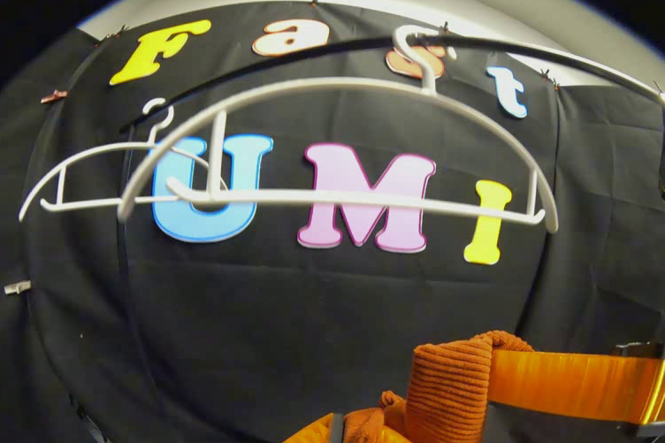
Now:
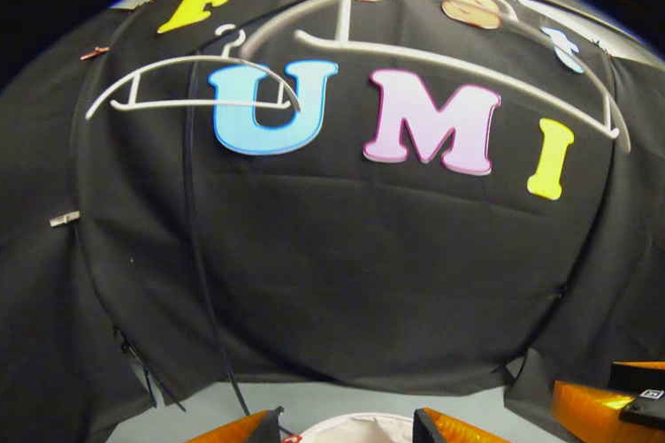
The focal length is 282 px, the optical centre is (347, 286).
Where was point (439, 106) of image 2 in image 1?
[373, 182]
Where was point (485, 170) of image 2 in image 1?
[420, 246]
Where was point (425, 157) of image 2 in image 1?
[359, 240]
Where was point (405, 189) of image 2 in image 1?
[339, 274]
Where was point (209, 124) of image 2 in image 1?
[148, 206]
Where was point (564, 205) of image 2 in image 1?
[503, 268]
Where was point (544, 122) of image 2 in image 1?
[480, 184]
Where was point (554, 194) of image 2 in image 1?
[493, 259]
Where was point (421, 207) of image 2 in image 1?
[355, 290]
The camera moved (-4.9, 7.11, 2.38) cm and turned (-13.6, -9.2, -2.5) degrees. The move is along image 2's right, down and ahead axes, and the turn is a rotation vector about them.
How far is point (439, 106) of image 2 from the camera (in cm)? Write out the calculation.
In image 1: (373, 182)
Lens distortion: too large to triangulate
Depth ≈ 54.8 cm
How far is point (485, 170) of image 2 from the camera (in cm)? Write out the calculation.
In image 1: (420, 246)
Lens distortion: too large to triangulate
Depth ≈ 63.0 cm
